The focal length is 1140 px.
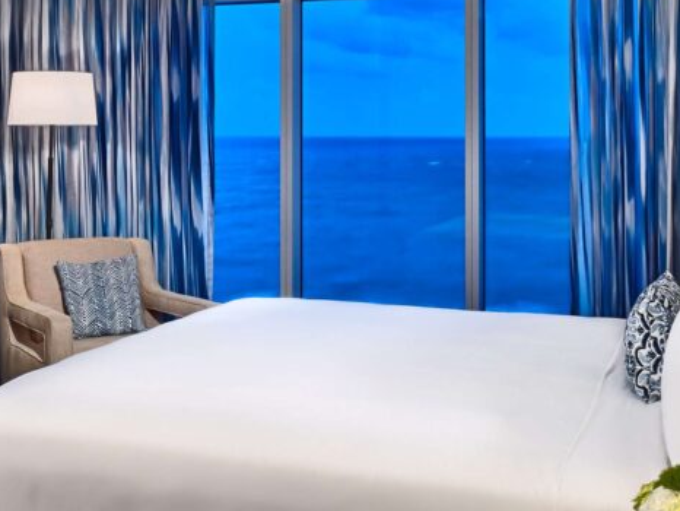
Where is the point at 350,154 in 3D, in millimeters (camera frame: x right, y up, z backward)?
(114, 1187, -13584)

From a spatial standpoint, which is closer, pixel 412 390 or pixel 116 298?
pixel 412 390

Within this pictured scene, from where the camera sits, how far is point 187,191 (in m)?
6.03

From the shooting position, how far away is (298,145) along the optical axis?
6162 millimetres

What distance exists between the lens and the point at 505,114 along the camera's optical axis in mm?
11380

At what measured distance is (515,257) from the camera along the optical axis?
12.0m

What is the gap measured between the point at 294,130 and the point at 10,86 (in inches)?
59.1

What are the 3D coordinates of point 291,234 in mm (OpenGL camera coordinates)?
(-267, 112, -6144)

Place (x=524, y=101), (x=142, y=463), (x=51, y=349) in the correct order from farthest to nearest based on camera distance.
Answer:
(x=524, y=101)
(x=51, y=349)
(x=142, y=463)

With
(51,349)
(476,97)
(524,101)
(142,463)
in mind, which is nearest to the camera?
(142,463)

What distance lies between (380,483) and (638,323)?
41.7 inches

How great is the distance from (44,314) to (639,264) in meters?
2.72

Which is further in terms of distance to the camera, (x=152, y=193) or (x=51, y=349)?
(x=152, y=193)

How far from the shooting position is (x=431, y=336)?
3.67 m

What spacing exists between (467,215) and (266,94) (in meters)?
5.76

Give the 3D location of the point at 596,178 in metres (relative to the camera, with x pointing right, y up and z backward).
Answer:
(1.17, 0.35, -5.44)

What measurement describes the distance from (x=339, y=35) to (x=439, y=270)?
2.88m

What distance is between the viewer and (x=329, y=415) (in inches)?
101

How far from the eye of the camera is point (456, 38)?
10993 millimetres

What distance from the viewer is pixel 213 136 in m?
6.07

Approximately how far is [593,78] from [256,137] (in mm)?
9539

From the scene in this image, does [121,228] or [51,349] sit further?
[121,228]

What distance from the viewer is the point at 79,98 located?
18.4 feet
